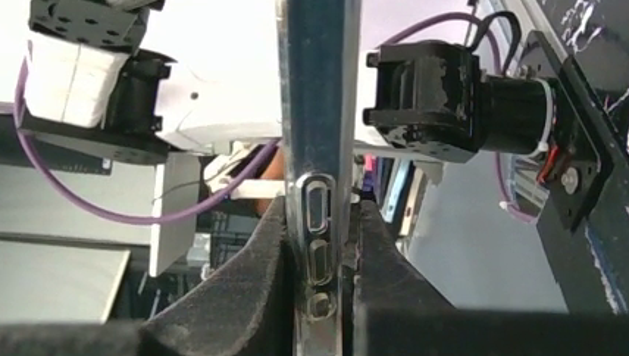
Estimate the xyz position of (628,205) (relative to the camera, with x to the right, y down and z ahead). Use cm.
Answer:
(19.9, 1.7, 39.0)

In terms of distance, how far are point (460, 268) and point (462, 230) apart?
4.5 cm

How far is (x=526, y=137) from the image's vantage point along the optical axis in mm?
491

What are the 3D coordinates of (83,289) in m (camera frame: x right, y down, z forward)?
(-1.094, 0.522, 3.156)

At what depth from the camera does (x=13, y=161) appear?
3.333 ft

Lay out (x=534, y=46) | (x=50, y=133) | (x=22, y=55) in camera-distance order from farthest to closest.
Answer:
(x=22, y=55)
(x=534, y=46)
(x=50, y=133)

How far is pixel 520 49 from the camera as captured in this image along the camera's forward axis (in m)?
0.60

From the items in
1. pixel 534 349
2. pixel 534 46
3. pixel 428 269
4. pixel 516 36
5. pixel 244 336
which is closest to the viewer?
pixel 534 349

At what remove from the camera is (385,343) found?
0.03 metres

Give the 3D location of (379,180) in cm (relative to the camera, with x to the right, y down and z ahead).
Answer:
(10.5, 0.2, 100.3)

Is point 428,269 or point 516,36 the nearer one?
point 516,36

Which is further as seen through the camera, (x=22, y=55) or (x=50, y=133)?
(x=22, y=55)

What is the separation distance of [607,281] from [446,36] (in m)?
0.47

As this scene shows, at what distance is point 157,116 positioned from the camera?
1.782 feet

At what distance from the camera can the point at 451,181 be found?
81.3 centimetres

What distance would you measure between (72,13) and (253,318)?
0.28 m

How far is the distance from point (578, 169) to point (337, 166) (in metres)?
0.40

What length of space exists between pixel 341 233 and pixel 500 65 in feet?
1.90

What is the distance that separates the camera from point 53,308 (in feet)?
10.11

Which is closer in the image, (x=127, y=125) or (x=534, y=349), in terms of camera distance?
(x=534, y=349)

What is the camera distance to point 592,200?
1.423 feet

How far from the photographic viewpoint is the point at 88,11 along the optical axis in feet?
1.03

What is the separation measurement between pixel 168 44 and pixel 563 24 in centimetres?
49.0
